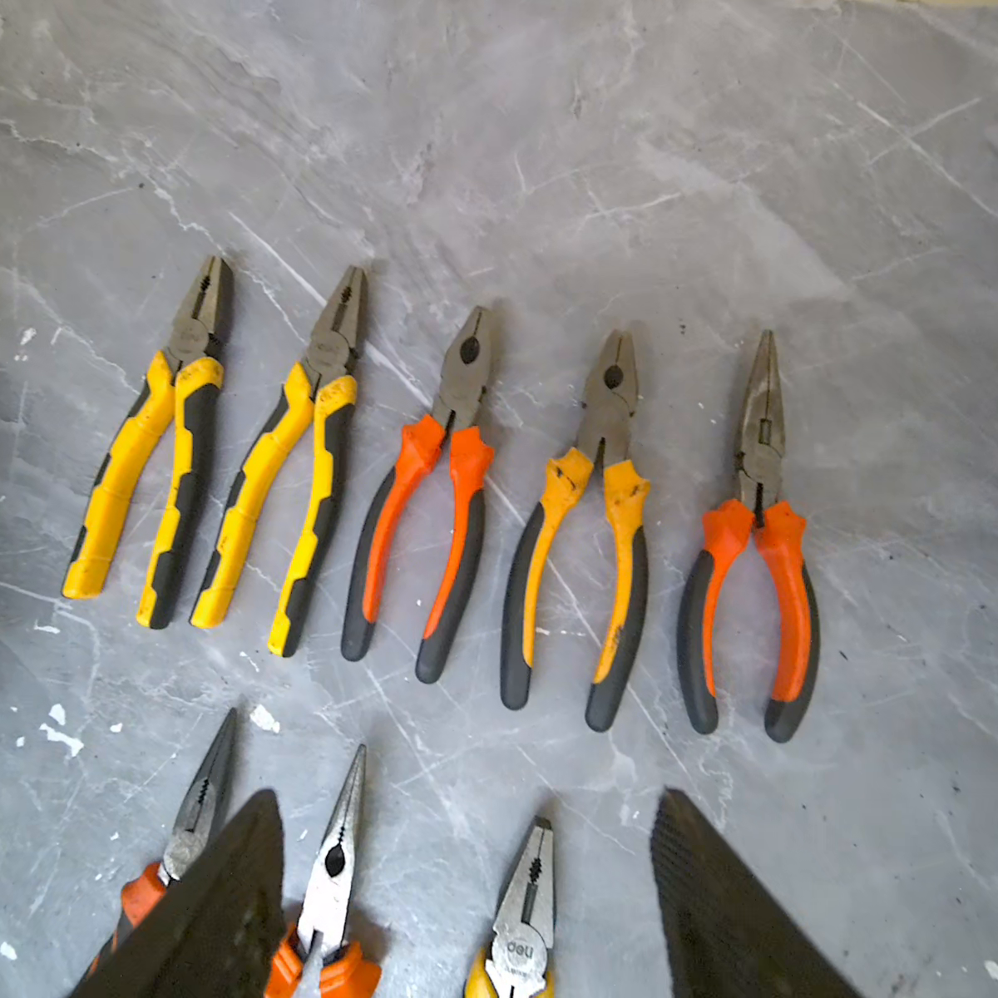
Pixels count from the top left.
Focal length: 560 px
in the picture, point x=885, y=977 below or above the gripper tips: Below.
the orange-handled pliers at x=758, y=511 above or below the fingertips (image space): Above.
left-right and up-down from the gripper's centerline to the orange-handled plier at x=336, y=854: 5.1cm left / 14.0cm down.
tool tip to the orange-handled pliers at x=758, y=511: 20.6cm.
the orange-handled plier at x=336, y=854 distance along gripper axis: 8.6cm.
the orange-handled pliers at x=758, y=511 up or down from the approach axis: Down.
